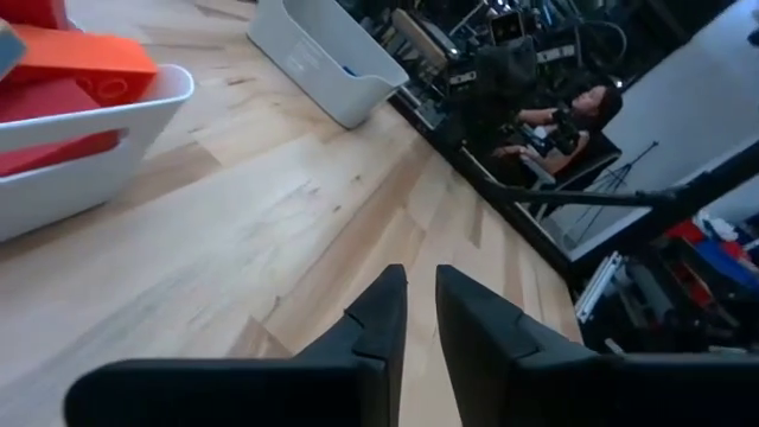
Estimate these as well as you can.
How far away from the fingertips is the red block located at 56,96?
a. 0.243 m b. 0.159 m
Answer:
b
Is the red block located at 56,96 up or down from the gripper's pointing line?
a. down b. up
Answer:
b
